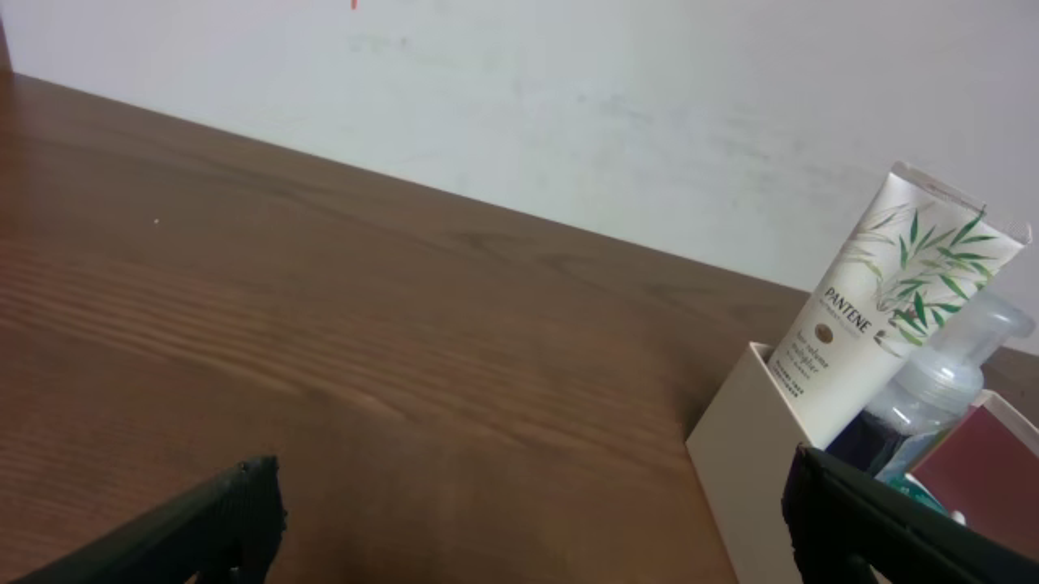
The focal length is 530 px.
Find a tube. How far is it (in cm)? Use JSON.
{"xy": [926, 252], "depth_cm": 23.3}
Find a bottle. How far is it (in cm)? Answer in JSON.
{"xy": [932, 390], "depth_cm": 27.5}
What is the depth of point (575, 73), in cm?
52.9
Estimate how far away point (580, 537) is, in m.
0.28
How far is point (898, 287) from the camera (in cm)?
24.2
